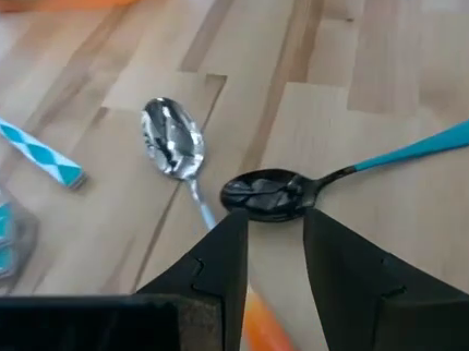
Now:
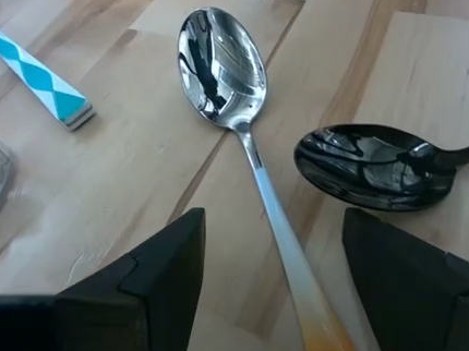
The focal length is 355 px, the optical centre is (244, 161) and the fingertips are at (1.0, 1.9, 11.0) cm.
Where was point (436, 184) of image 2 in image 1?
[300, 203]
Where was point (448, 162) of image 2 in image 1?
[309, 188]
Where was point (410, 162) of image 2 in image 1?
[287, 191]
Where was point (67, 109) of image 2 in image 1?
[69, 177]
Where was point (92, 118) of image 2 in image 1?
[86, 180]
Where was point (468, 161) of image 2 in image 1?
[323, 186]
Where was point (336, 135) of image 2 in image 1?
[236, 181]
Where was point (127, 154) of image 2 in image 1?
[114, 204]
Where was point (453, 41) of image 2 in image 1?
[322, 103]
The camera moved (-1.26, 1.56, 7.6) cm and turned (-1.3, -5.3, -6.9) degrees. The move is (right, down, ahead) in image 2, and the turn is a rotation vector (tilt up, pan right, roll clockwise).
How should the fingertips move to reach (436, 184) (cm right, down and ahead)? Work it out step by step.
Same point in image 1: (300, 203)
Lens distortion: small
With the camera's turn undone = (300, 203) rotated by (1.3, 5.3, 6.9) degrees = (329, 204)
Disparity in x = 329 - 436 = -107 px
Pixels from centre = 329 - 244 = 85 px
Depth = (focal length · move right - pixels from centre · move ahead) / disparity = (355 · (-1.26) - 85 · 7.6) / (-107) = (-447.3 - 646) / (-107) = -1093.3 / (-107) = 10.2 cm
Right of the camera = (x - centre x) · depth / focal length = (436 - 244) · 10.2 / 355 = 5.5 cm
Down from the camera = (y - centre y) · depth / focal length = (184 - 161) · 10.2 / 355 = 0.7 cm
Offset = (right, down, depth) - fingertips = (5.5, 0.7, 10.2) - (1.0, 1.9, 11.0) = (4.5, -1.2, -0.8) cm
Between the fingers? maybe
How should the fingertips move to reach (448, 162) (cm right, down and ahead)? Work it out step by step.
Same point in image 1: (309, 188)
Lens distortion: small
With the camera's turn undone = (309, 188) rotated by (1.3, 5.3, 6.9) degrees = (340, 190)
Disparity in x = 340 - 448 = -108 px
Pixels from centre = 340 - 244 = 96 px
Depth = (focal length · move right - pixels from centre · move ahead) / disparity = (355 · (-1.26) - 96 · 7.6) / (-108) = (-447.3 - 729.6) / (-108) = -1176.9 / (-108) = 10.9 cm
Right of the camera = (x - centre x) · depth / focal length = (448 - 244) · 10.9 / 355 = 6.3 cm
Down from the camera = (y - centre y) · depth / focal length = (162 - 161) · 10.9 / 355 = 0.0 cm
Offset = (right, down, depth) - fingertips = (6.3, 0.0, 10.9) - (1.0, 1.9, 11.0) = (5.3, -1.9, -0.1) cm
Between the fingers? no
